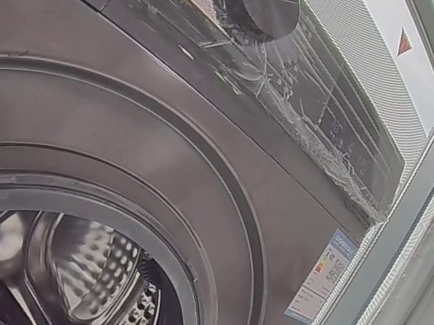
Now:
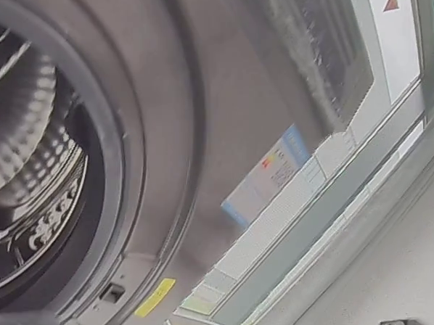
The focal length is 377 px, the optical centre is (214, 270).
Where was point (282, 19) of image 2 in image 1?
[313, 147]
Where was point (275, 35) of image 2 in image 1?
[309, 161]
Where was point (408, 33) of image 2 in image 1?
[426, 69]
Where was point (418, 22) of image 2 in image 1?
[432, 56]
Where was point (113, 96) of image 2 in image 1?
[179, 251]
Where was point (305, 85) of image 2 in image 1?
[343, 193]
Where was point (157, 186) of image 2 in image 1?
[226, 310]
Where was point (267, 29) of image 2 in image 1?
[301, 159]
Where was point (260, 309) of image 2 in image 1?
out of view
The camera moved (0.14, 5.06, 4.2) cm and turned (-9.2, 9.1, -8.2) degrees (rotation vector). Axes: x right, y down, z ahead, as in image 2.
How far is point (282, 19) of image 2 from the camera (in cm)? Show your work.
In image 1: (313, 147)
Lens distortion: too large to triangulate
Depth by eye: about 25.7 cm
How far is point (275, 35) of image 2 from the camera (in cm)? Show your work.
In image 1: (309, 161)
Lens distortion: too large to triangulate
Depth by eye: about 26.8 cm
